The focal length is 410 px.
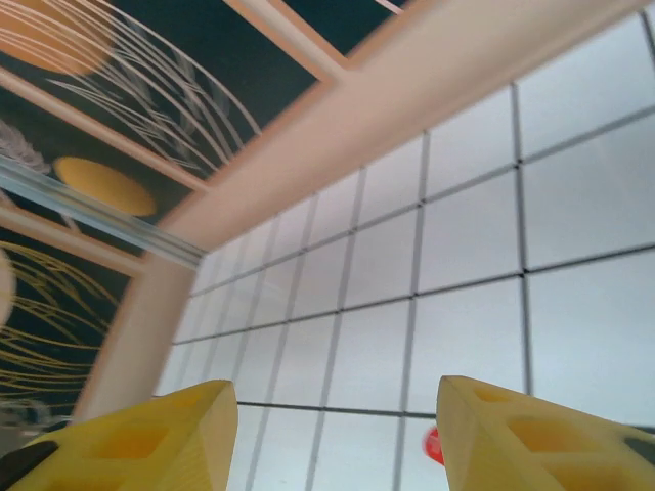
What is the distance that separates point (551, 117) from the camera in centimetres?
32.8

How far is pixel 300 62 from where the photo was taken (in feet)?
1.44

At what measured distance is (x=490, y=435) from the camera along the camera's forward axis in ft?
0.21

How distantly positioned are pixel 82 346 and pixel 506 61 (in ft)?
2.68

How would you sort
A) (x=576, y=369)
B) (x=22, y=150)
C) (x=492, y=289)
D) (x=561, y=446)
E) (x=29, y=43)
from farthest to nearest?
(x=22, y=150)
(x=29, y=43)
(x=492, y=289)
(x=576, y=369)
(x=561, y=446)

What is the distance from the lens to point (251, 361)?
534 millimetres

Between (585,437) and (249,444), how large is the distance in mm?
456

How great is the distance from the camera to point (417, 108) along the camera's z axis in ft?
1.49

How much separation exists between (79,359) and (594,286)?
819 mm

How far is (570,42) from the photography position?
0.35 meters

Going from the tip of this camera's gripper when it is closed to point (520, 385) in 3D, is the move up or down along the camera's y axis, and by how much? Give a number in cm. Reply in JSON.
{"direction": "down", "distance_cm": 5.2}

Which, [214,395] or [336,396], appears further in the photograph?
[336,396]

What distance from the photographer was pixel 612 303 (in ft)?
0.78

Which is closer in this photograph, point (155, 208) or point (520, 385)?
point (520, 385)

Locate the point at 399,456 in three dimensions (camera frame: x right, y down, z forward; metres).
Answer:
(0.054, 0.155, 0.301)

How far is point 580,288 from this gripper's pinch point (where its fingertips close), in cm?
22.5

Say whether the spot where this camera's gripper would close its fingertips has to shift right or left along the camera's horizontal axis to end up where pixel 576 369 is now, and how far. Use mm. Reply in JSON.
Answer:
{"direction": "right", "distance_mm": 144}

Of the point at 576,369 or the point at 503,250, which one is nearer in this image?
the point at 576,369

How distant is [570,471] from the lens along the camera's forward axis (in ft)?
0.19

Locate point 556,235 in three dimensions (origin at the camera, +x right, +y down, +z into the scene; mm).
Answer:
(160, -10, 281)

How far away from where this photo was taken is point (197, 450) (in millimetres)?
69

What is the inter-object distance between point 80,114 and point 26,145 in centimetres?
18.2

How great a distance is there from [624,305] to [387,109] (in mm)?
321

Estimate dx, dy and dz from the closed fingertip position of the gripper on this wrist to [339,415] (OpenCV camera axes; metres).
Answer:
(0.009, 0.117, 0.274)

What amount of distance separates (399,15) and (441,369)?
31.6 cm

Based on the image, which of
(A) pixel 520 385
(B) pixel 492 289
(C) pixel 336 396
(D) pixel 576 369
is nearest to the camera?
(D) pixel 576 369

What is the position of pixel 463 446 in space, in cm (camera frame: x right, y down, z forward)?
(2.6, 3.8, 7.7)
